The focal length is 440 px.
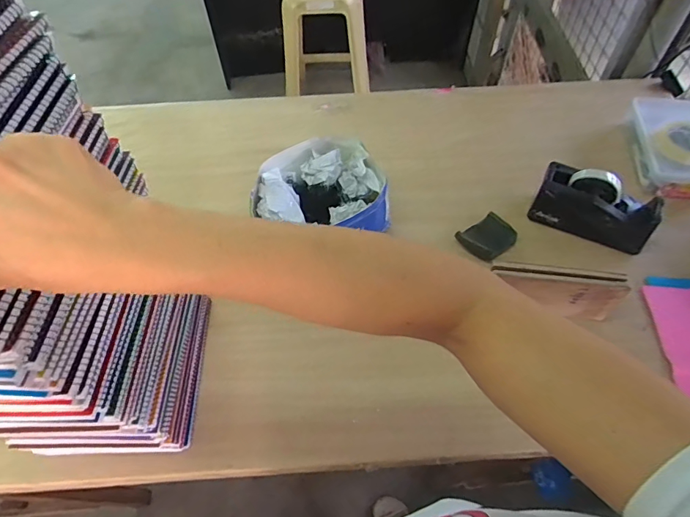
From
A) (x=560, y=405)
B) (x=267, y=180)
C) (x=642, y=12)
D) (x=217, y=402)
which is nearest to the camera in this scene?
(x=560, y=405)

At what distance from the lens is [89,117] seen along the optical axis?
430 millimetres

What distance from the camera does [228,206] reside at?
3.105ft

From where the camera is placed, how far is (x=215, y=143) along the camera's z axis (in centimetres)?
105.9

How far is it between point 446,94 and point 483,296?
0.966 m

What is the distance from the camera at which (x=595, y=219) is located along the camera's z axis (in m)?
0.830

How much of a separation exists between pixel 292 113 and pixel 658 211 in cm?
81.3

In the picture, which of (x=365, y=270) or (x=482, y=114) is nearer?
(x=365, y=270)

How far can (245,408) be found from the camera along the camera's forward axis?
0.687 metres

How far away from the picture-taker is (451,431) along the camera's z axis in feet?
2.165

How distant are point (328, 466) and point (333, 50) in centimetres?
215.1

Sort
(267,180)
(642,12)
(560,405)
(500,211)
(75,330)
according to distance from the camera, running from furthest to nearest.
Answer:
(642,12), (500,211), (267,180), (75,330), (560,405)

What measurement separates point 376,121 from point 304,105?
0.606 feet

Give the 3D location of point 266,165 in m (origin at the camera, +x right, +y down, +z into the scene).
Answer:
(-0.142, -0.168, 0.803)

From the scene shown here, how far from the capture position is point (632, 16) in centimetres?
109.2

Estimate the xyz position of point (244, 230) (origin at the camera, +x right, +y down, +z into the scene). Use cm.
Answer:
(-5.5, -1.5, 24.1)

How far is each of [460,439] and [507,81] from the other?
6.730 ft

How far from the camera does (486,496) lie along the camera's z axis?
123.8 cm

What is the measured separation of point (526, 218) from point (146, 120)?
93.5cm

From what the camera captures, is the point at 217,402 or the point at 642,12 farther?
the point at 642,12

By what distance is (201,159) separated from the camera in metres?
1.030

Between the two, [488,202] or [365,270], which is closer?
[365,270]

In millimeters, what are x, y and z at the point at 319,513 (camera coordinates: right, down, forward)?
(-84, 845, 1463)
